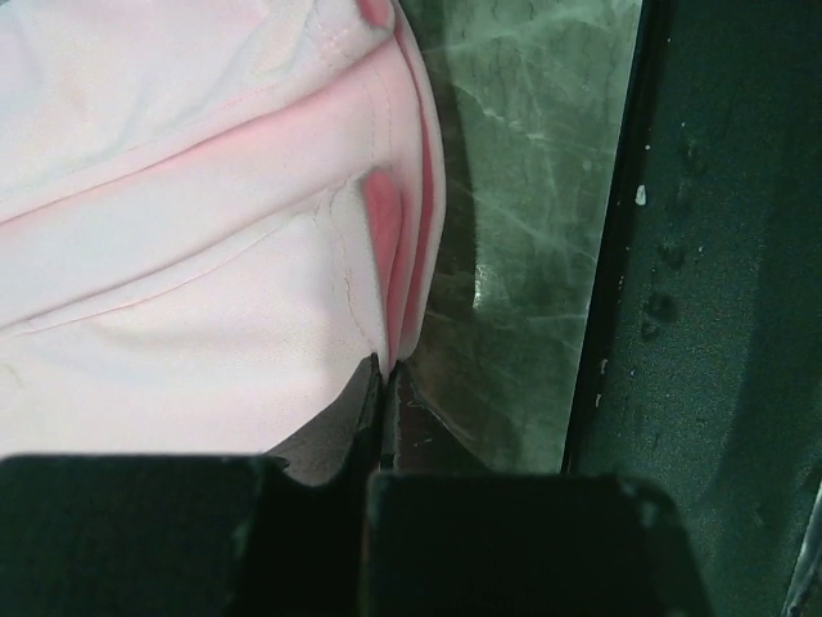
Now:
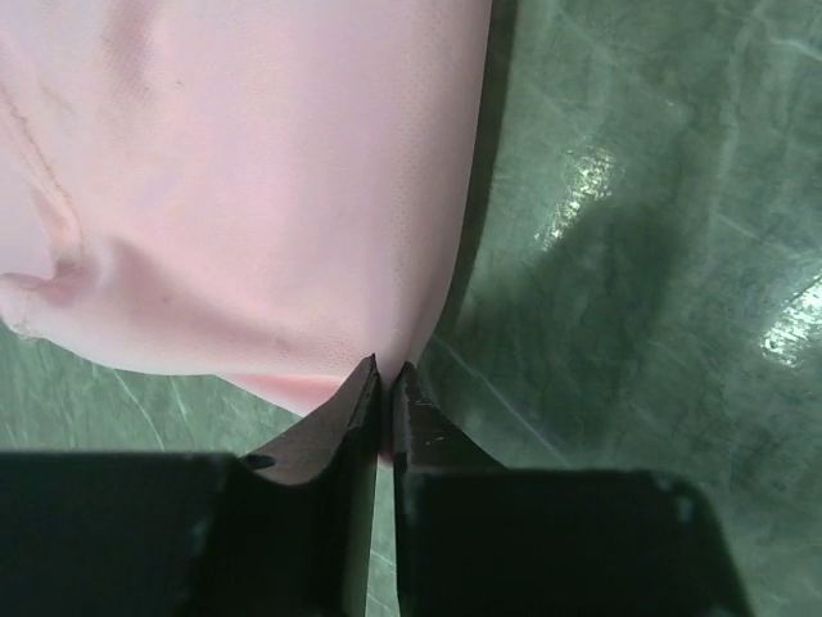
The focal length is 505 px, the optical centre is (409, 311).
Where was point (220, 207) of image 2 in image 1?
out of view
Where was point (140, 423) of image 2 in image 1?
out of view
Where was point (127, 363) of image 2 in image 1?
out of view
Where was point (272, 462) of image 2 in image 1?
on the gripper
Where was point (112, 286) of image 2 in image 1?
out of view
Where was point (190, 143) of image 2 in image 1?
out of view
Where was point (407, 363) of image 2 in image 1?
on the gripper
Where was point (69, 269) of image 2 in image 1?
out of view
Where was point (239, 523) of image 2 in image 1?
on the gripper
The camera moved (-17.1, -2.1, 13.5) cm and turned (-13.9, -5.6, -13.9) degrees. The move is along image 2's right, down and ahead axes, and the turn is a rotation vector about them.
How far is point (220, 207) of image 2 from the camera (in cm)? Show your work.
Match in image 1: out of view, so can't triangulate
Depth by eye: about 16.9 cm
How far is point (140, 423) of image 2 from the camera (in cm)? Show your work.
Match in image 1: out of view, so can't triangulate
Depth by eye: about 24.6 cm
